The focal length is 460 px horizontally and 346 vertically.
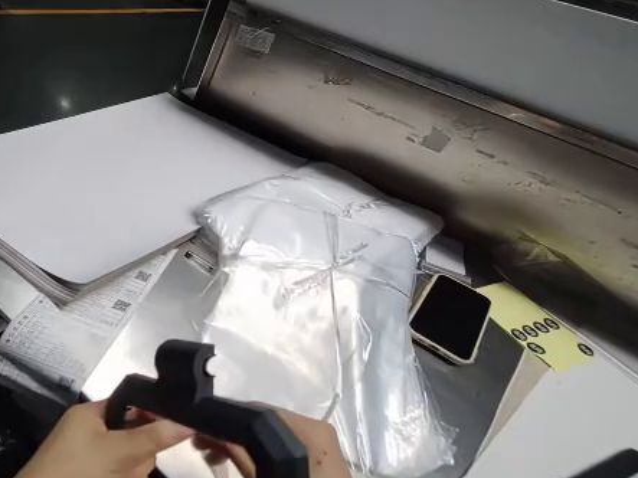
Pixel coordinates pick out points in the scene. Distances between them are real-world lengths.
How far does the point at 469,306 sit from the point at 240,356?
1.026ft

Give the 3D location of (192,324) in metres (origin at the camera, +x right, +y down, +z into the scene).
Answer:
(-0.125, 0.112, 0.453)

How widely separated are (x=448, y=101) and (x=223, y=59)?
14.77 inches

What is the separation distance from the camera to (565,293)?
2.442 feet

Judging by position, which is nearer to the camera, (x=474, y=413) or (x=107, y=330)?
(x=107, y=330)

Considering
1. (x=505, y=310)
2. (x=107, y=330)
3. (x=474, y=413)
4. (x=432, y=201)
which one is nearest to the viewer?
(x=107, y=330)

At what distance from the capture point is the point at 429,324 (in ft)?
1.906

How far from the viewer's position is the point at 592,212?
0.686 metres

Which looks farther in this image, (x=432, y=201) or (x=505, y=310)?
(x=432, y=201)

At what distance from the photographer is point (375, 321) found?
0.521 meters

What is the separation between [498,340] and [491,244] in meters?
0.210

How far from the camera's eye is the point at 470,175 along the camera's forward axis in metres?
0.705

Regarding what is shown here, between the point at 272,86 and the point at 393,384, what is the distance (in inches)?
22.89

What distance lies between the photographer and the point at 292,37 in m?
0.675

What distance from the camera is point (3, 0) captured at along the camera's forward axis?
8.199ft

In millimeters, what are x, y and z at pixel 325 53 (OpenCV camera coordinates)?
(12, -373, 671)

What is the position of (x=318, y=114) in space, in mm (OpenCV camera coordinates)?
(-1, -265, 728)

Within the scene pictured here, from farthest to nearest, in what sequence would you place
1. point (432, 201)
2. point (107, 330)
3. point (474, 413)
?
point (432, 201) → point (474, 413) → point (107, 330)

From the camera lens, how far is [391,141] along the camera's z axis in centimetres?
71.1

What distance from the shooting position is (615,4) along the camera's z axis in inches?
15.56

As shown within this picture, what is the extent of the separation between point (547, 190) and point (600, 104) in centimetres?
14.8

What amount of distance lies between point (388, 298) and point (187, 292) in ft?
0.711
